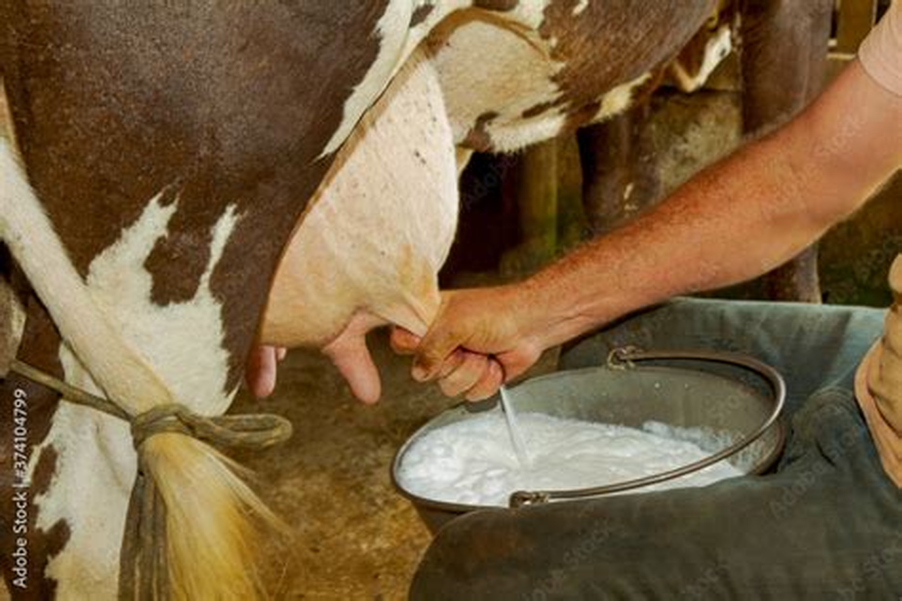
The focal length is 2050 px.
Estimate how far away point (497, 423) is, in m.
1.56
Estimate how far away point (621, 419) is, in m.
1.57
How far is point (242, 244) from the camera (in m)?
1.32
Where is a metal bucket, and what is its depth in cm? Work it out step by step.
Position in the image: (636, 409)
Opposite edges: (392, 463), (784, 390)
Apparent size = sqrt((784 - 392)^2 + (463 - 390)^2) = 399 px
Physical size: about 29.8 cm
Distance from the camera = focal length * physical size / apparent size = 2050 * 29.8 / 399 = 153.1 cm
